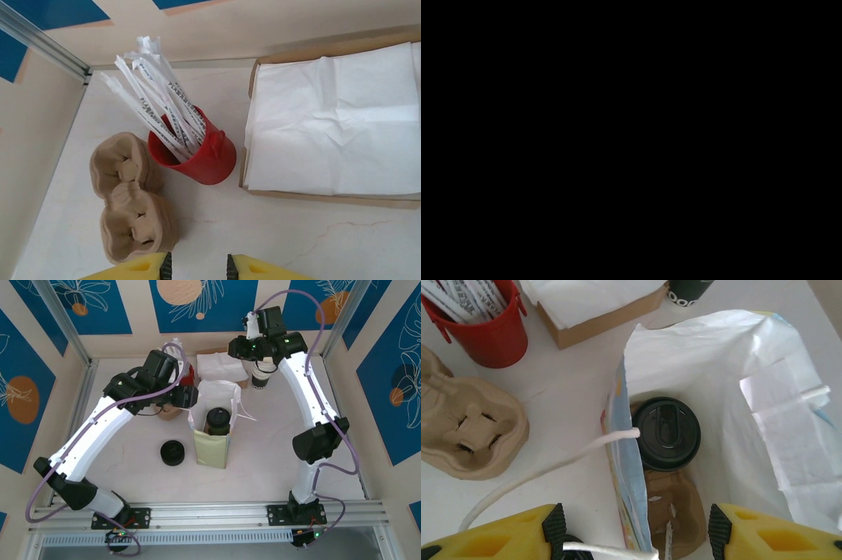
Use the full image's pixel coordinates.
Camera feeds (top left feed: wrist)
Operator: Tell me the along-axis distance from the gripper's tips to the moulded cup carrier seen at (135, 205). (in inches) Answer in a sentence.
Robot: Along the gripper's pointing direction, the moulded cup carrier seen at (135, 205) lies ahead of the fingertips by 11.5 inches.
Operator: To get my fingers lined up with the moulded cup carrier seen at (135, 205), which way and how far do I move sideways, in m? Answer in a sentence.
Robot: Relative to the jaws, the side-to-side position of the moulded cup carrier seen at (135, 205) is 0.099 metres to the left.
